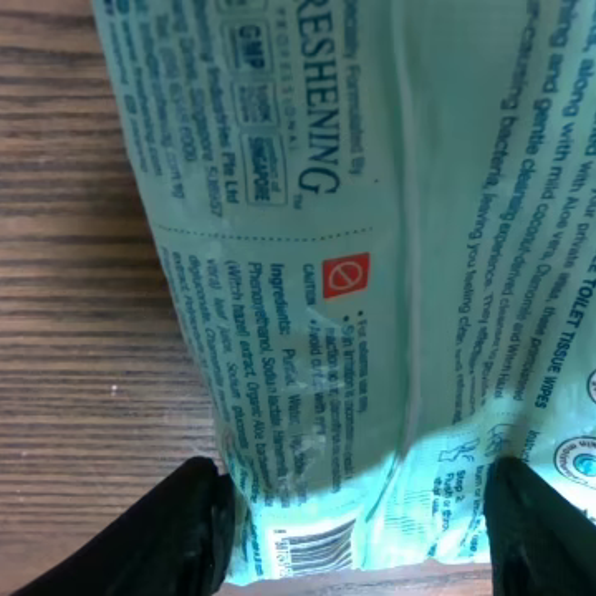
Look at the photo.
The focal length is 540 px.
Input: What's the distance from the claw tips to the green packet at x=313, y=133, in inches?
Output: Roughly 2.5 in.
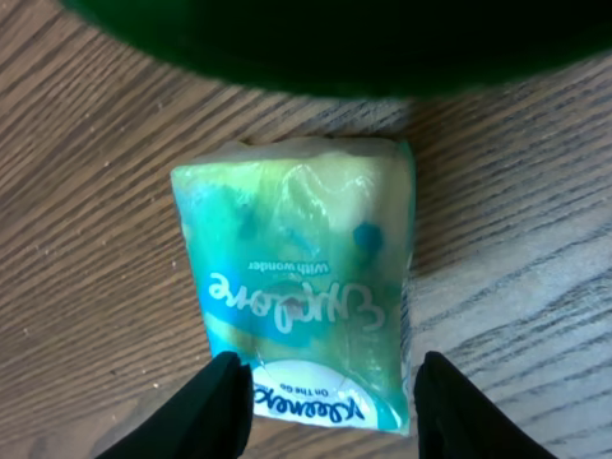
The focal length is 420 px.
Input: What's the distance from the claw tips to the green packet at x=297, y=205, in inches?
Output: Roughly 1.6 in.
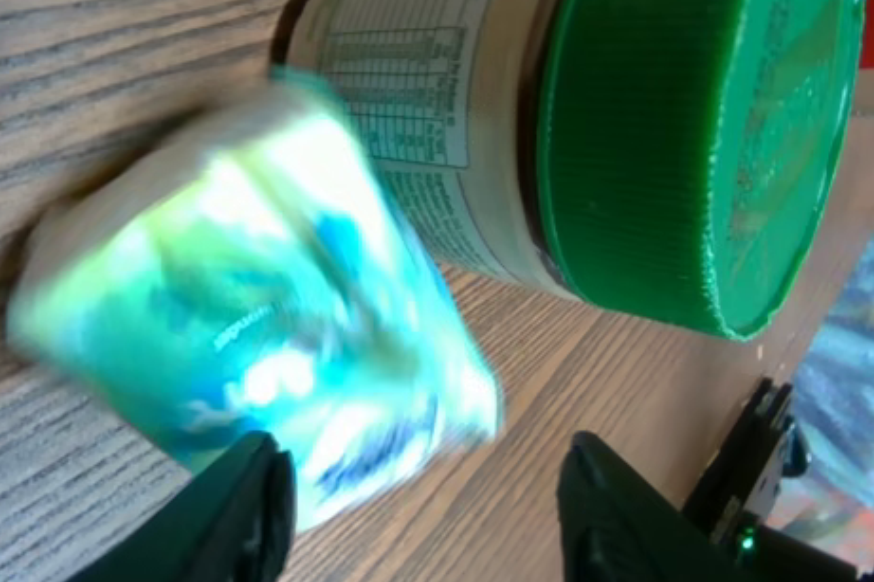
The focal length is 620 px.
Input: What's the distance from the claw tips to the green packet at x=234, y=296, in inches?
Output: Roughly 1.4 in.
